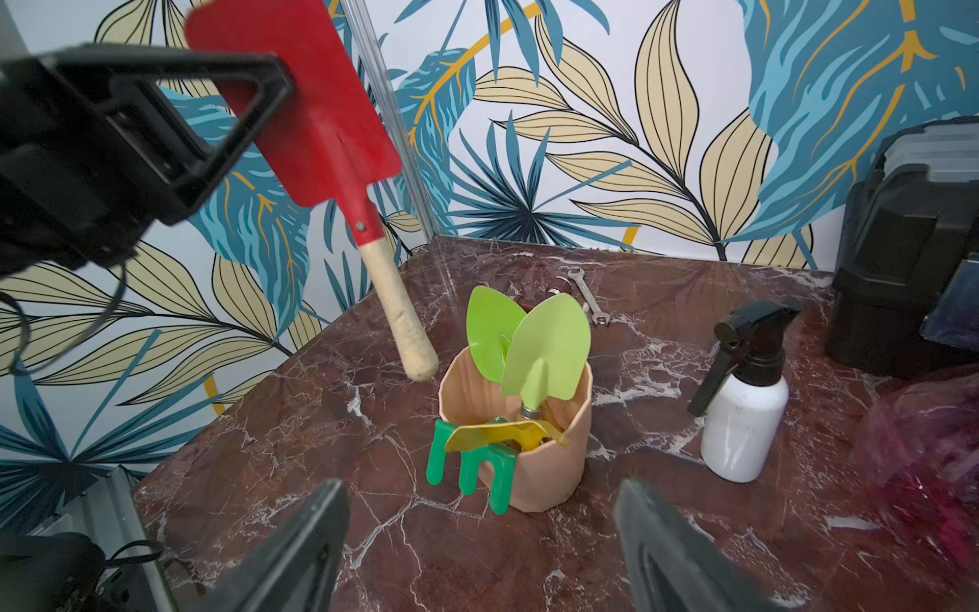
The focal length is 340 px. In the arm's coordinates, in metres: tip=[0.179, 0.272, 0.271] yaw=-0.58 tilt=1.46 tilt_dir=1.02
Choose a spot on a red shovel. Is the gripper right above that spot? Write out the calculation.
Red shovel: pixel (324, 145)
Where the gripper would land: below the picture
Gap right in the picture ~ -0.068 m
Gap up in the picture ~ 0.143 m
Picture right, in the arm's axes = (cos(yaw), sin(yaw)) = (cos(-0.58), sin(-0.58)) = (0.836, -0.548)
Picture up, in the arm's axes = (-sin(yaw), cos(yaw)) = (0.548, 0.836)
Move = gap right * picture right + gap up * picture up = -0.068 * (0.836, -0.548) + 0.143 * (0.548, 0.836) = (0.022, 0.157) m
New position = tip + move = (0.179, 0.272) + (0.022, 0.157) = (0.201, 0.429) m
Length of the move = sqrt(0.022**2 + 0.157**2) = 0.159 m
Lined up (within 0.02 m)? 0.159 >= 0.02, so no
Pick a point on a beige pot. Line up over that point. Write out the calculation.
Beige pot: pixel (548, 470)
Where the gripper would land: below the picture
Gap right in the picture ~ 0.010 m
Gap up in the picture ~ 0.109 m
Picture right, in the arm's axes = (cos(yaw), sin(yaw)) = (cos(-0.58), sin(-0.58)) = (0.836, -0.548)
Picture up, in the arm's axes = (-sin(yaw), cos(yaw)) = (0.548, 0.836)
Move = gap right * picture right + gap up * picture up = 0.010 * (0.836, -0.548) + 0.109 * (0.548, 0.836) = (0.068, 0.086) m
New position = tip + move = (0.179, 0.272) + (0.068, 0.086) = (0.247, 0.358) m
Length of the move = sqrt(0.068**2 + 0.086**2) = 0.110 m
Lined up already (within 0.02 m)? 0.110 >= 0.02, so no
